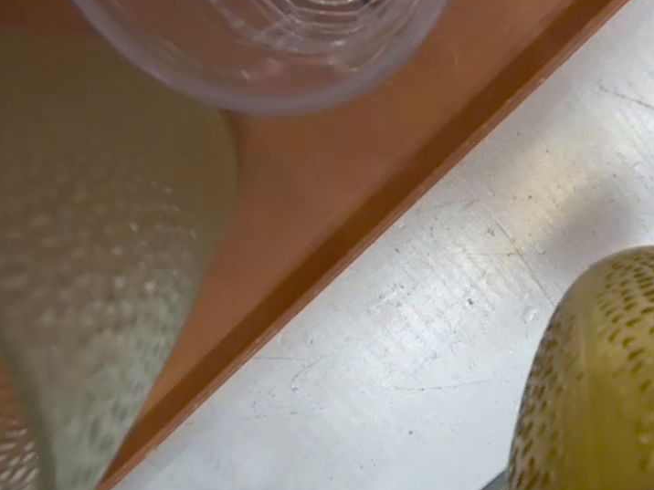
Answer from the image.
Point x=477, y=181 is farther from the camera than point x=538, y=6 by 0.9 in.
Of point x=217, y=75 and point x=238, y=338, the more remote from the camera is point x=238, y=338.
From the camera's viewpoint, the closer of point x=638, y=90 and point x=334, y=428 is point x=638, y=90.
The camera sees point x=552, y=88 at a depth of 6.5 in.
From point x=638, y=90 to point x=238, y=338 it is 5.5 in.
